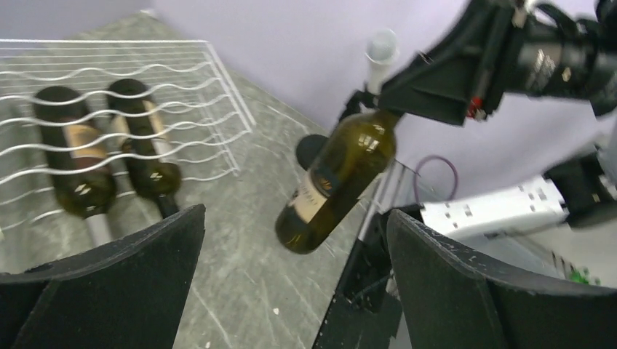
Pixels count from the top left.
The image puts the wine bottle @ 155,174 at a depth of 45 cm.
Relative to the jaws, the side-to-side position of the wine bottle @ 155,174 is 22 cm left.
